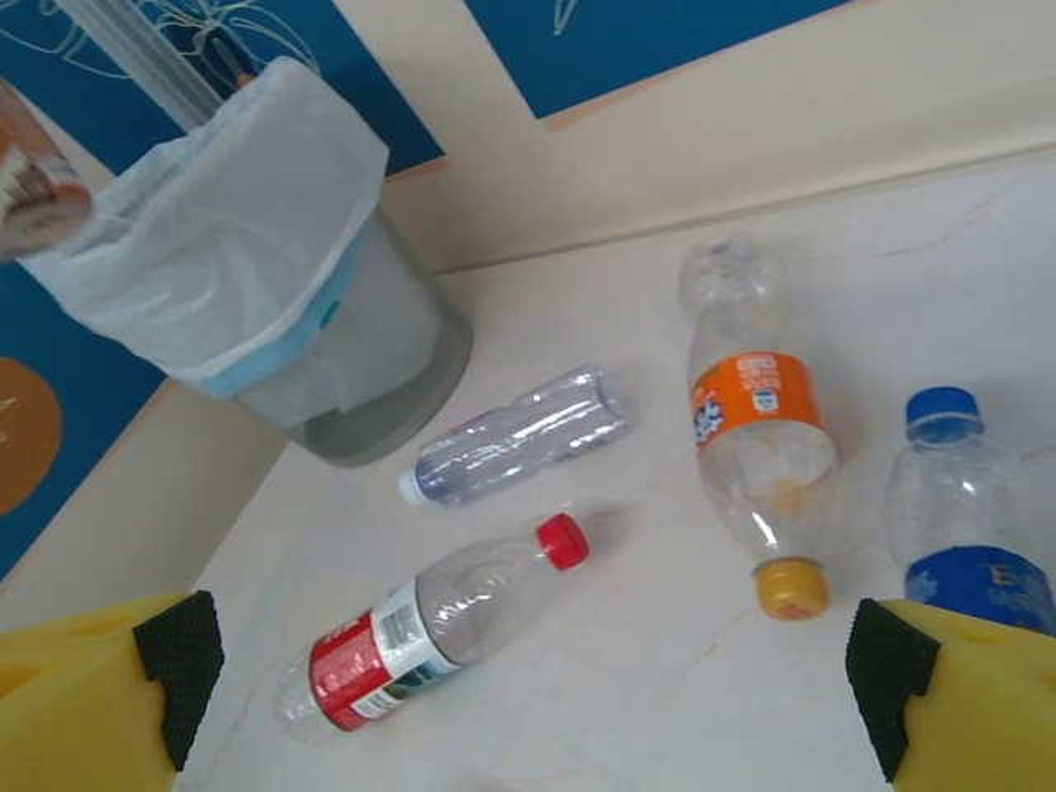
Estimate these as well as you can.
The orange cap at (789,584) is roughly 3 centimetres across.
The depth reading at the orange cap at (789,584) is 29 centimetres.
